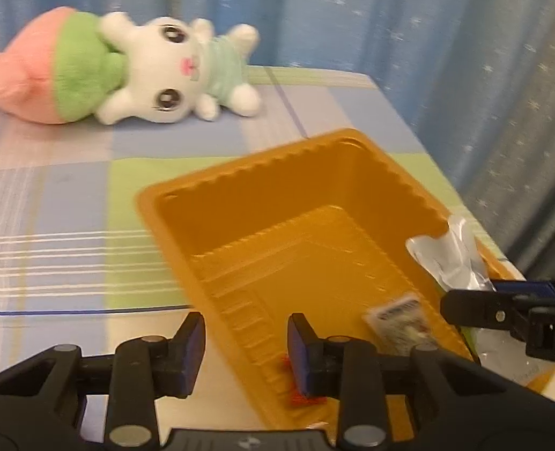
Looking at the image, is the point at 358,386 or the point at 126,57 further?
the point at 126,57

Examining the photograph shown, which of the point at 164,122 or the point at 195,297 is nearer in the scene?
the point at 195,297

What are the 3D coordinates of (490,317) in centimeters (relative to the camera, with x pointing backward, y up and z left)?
(-16.8, -4.3, -10.2)

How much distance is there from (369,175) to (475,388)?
28.5 centimetres

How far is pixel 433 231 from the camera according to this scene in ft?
1.01

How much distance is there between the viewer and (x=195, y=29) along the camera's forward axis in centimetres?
41.3

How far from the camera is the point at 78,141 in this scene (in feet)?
1.30

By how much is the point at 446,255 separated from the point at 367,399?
154mm

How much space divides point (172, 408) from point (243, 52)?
396 mm

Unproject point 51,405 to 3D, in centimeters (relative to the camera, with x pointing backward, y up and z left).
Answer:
(-6.3, -3.5, 4.3)

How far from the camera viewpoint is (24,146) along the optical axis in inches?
14.90

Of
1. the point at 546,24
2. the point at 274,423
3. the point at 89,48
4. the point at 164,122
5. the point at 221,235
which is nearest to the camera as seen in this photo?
the point at 274,423

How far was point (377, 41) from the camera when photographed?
2.357 ft

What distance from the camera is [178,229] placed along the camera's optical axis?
287 mm

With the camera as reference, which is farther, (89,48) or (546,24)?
(546,24)

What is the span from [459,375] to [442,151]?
2.871 ft

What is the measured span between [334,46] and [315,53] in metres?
0.04

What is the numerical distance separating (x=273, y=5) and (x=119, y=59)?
334mm

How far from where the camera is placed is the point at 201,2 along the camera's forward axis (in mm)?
550

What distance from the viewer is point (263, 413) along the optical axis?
18.1 centimetres

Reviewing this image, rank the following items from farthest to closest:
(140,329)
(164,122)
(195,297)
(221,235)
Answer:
1. (164,122)
2. (221,235)
3. (140,329)
4. (195,297)

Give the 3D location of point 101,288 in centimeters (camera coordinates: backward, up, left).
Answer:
(-28.2, -4.8, 13.4)

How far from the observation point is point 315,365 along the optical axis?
100 millimetres
